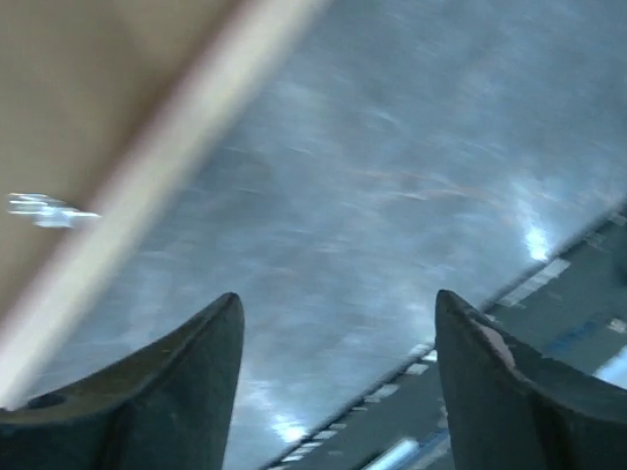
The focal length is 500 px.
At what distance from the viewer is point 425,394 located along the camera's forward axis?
0.281 meters

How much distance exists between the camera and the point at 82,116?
0.171 metres

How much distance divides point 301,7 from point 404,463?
258mm

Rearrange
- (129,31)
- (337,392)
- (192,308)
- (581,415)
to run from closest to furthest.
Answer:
(581,415) → (129,31) → (192,308) → (337,392)

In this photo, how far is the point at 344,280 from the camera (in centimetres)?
23.4

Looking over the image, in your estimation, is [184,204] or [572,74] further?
[572,74]

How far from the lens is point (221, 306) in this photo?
129 millimetres

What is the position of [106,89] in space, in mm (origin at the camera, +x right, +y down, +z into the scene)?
(-68, -48, 170)

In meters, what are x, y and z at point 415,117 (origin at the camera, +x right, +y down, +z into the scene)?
(0.044, -0.051, 0.213)

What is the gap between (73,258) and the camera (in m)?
0.188

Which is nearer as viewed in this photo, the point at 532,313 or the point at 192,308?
the point at 192,308

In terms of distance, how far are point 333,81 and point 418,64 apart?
3.8 cm

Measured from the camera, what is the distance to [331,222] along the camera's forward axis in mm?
219

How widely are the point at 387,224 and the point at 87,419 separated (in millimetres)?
180

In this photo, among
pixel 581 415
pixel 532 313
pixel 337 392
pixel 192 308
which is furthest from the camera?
pixel 532 313

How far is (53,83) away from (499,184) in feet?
0.636

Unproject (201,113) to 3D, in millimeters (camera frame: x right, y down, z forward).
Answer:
(-40, -44, 183)

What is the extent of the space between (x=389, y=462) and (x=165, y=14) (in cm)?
26.2

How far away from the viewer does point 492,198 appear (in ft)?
0.806

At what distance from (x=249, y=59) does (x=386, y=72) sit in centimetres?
5.6

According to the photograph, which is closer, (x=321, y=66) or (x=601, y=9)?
(x=321, y=66)

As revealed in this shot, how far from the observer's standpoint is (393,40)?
0.197 m

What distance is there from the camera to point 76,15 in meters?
0.160
